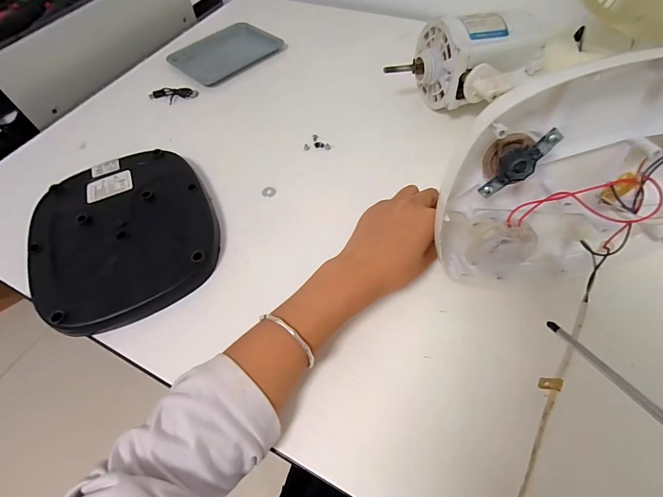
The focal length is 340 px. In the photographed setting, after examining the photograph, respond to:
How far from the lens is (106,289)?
0.32 meters

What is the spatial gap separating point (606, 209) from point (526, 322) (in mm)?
112

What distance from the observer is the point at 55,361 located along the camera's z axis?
116.1 cm

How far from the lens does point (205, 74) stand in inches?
21.08

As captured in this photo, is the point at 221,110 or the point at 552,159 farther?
the point at 221,110

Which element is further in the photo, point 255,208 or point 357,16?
point 357,16

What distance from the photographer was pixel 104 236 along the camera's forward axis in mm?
349

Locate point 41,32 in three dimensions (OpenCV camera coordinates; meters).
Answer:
(-0.435, -0.324, 0.502)

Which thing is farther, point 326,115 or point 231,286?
point 326,115

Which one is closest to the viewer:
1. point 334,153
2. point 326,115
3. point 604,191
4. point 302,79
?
point 604,191

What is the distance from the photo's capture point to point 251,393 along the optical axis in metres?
0.23

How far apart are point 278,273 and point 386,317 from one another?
12.1cm

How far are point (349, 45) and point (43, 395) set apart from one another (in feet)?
4.73

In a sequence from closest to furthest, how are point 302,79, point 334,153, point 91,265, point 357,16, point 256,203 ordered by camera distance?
point 91,265 → point 256,203 → point 334,153 → point 302,79 → point 357,16

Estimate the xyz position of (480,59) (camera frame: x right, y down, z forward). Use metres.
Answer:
(0.170, -0.216, 0.383)

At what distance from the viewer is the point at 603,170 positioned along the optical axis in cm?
25.8

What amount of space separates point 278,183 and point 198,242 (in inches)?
4.73

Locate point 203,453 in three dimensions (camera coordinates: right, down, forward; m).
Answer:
(-0.081, 0.128, 0.211)

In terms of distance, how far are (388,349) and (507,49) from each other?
1.212ft

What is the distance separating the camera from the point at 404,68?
430mm

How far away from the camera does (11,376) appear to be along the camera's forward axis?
41.70 inches

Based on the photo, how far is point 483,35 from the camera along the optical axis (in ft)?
1.29

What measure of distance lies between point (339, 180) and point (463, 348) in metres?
0.24
